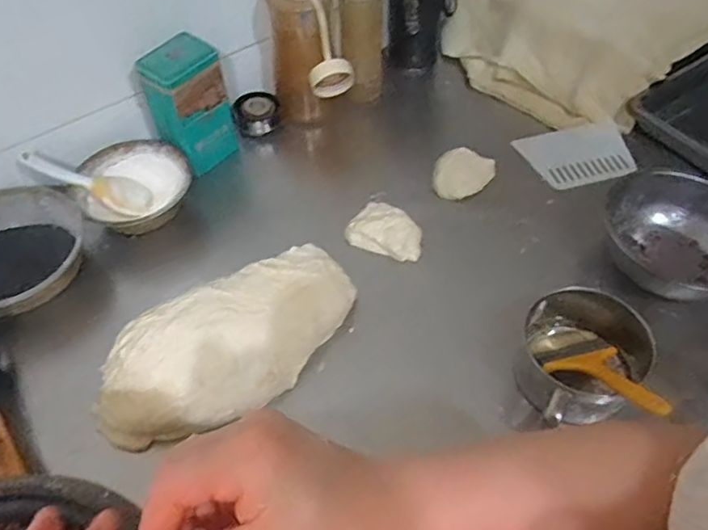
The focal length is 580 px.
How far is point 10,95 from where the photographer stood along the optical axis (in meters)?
0.783

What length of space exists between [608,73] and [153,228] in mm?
684

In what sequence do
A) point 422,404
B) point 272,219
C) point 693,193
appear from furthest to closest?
point 272,219 → point 693,193 → point 422,404

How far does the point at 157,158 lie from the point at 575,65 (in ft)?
2.027

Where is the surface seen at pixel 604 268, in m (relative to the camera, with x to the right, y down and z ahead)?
(0.316, 0.005, 0.732)

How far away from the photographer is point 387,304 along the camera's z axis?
2.385ft

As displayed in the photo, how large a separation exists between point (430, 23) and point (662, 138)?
0.386 metres

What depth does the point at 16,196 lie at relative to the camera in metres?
0.766

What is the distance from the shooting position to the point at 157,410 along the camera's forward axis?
61.7 centimetres

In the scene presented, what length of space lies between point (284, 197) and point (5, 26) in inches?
17.34

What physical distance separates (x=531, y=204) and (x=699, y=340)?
26.7 cm

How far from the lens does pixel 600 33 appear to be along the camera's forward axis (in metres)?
0.824

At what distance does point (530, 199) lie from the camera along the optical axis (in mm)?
809

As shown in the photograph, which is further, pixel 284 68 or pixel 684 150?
pixel 284 68

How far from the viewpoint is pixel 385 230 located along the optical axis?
77.4 cm

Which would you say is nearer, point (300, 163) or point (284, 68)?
point (284, 68)

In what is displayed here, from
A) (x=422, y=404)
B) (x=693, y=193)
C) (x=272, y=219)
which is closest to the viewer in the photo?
(x=422, y=404)

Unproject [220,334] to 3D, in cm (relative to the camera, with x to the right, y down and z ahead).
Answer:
(-15.2, 8.0, 65.9)

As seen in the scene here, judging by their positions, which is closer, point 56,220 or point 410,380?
point 410,380

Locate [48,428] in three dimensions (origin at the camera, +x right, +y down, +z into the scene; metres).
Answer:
(-0.341, 0.183, 0.648)

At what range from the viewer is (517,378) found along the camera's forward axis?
2.208ft

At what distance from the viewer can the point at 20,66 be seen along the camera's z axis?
0.781 m

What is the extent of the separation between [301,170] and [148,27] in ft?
1.001
